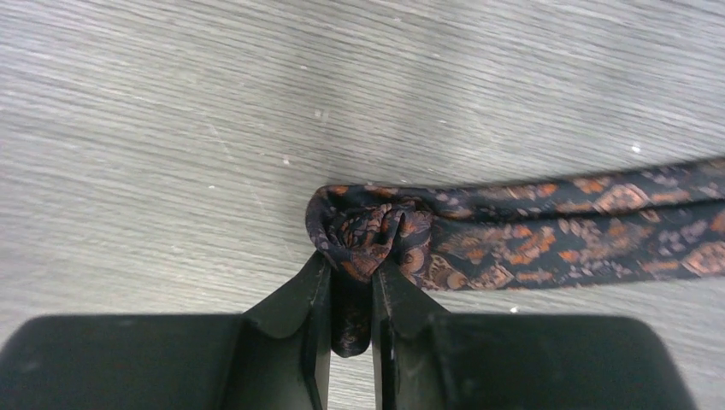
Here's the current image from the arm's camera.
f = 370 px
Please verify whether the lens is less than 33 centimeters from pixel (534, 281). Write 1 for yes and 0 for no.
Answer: 1
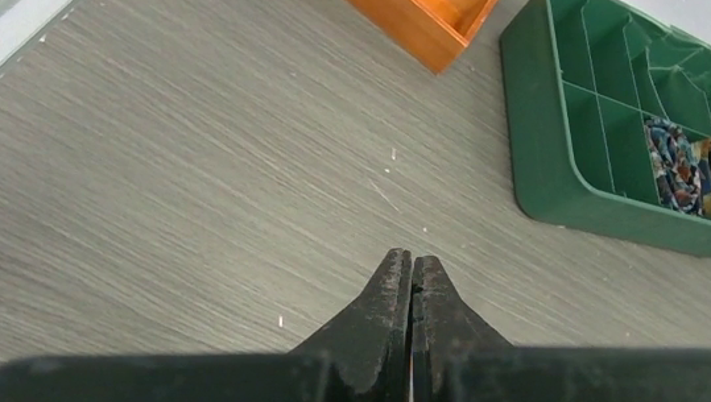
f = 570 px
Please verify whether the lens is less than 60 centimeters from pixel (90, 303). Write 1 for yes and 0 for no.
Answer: 1
